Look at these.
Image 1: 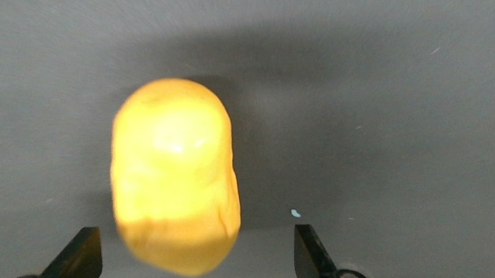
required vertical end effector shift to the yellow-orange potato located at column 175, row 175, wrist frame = 4.3 cm up
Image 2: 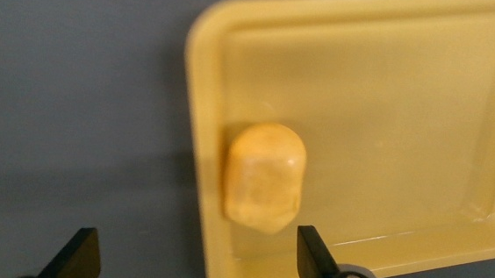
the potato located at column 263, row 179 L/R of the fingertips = right
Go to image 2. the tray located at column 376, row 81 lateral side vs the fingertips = right
